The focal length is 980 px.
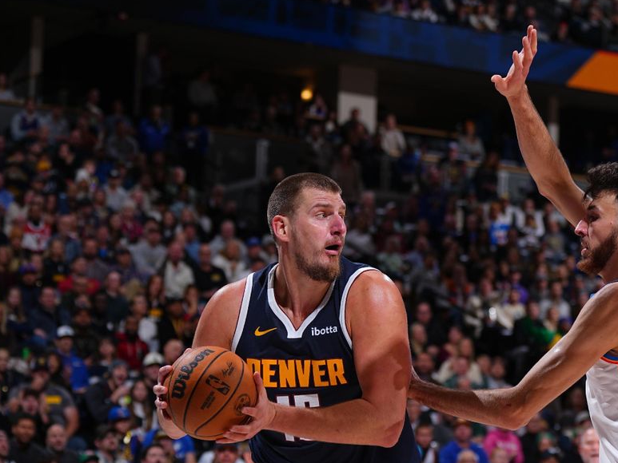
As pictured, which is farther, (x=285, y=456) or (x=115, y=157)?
(x=115, y=157)

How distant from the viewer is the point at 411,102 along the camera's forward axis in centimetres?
2625

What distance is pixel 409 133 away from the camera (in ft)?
76.2

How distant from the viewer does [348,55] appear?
21.8 metres

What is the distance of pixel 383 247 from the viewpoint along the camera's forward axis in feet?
54.4

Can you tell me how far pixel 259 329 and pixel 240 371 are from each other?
57cm

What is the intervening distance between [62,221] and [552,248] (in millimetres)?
9742

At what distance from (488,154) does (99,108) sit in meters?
8.87

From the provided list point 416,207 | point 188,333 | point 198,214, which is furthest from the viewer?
point 416,207

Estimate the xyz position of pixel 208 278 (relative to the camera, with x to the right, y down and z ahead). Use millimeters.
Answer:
(-1368, 635, 13254)

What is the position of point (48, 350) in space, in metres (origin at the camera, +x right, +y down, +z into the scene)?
(-2.90, 1.32, 10.86)

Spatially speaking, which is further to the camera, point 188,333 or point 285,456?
point 188,333

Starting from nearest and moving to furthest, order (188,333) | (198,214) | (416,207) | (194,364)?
(194,364), (188,333), (198,214), (416,207)

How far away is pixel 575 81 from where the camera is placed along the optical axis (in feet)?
75.9

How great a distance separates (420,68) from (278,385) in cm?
1923

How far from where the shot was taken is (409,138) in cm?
2268

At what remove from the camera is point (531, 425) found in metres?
12.2

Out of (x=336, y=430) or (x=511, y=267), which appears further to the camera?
(x=511, y=267)

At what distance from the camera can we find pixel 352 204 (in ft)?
58.3

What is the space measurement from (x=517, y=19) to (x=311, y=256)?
64.0 ft

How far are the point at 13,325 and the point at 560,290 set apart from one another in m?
9.01

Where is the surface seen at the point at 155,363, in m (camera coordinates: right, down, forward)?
(-1.73, 1.49, 11.00)

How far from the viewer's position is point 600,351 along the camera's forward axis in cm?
364
